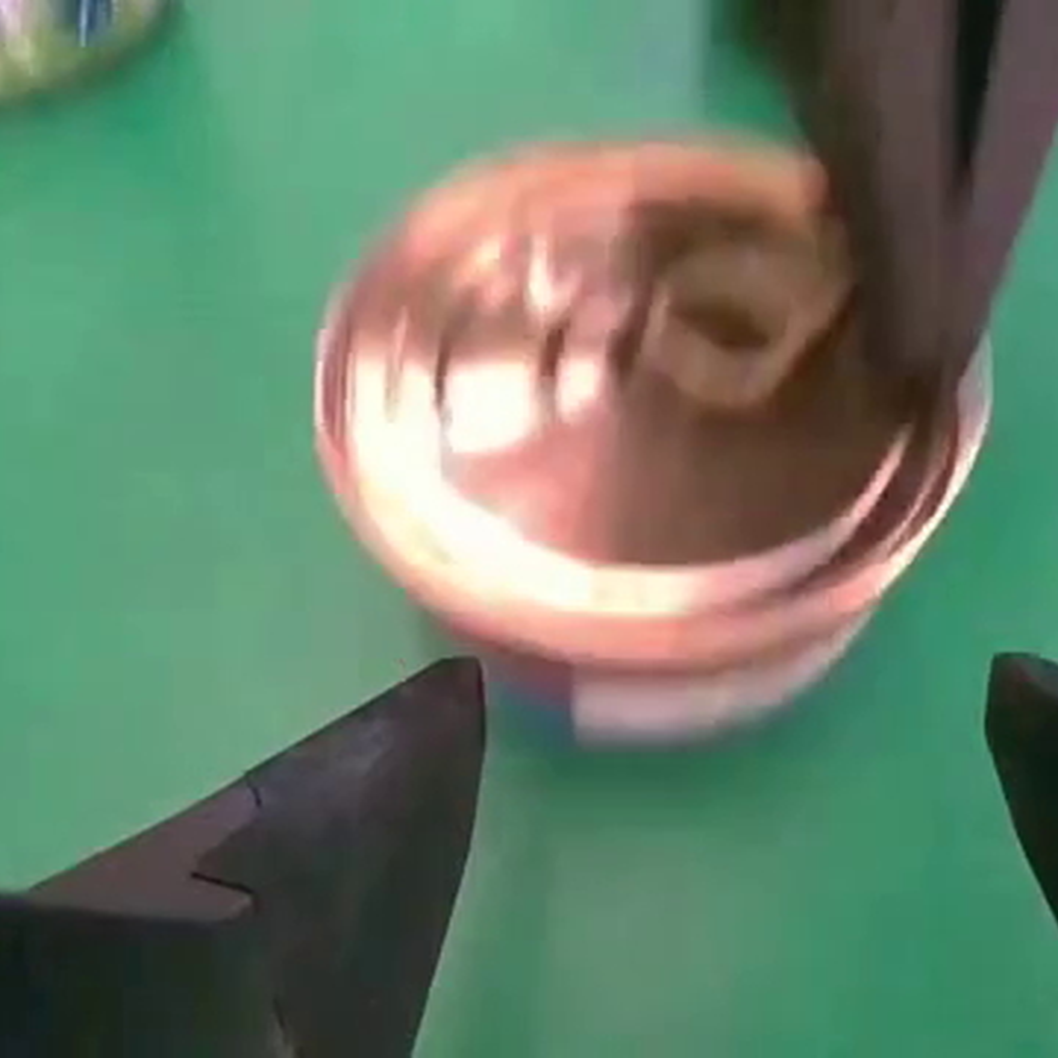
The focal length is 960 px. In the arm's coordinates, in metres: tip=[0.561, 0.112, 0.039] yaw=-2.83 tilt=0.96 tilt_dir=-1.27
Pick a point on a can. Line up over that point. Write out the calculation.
Can: pixel (642, 442)
Going straight down, the gripper lands at: (752, 690)
Gap right in the picture ≈ -0.014 m
Gap up in the picture ≈ 0.030 m
Picture right, in the arm's axes = (cos(yaw), sin(yaw)) = (cos(-2.83), sin(-2.83)) = (-0.952, -0.307)
Picture up, in the arm's axes = (-sin(yaw), cos(yaw)) = (0.307, -0.952)
Move = gap right × picture right + gap up × picture up = -0.014 × (-0.952, -0.307) + 0.030 × (0.307, -0.952) = (0.023, -0.024) m
Goal = tip + move = (0.561, 0.112) + (0.023, -0.024) = (0.584, 0.088) m
Distance to move = √(0.023² + (-0.024)²) = 0.033 m
Lined up before moving (within 0.02 m)? 0.033 ≥ 0.02, so no
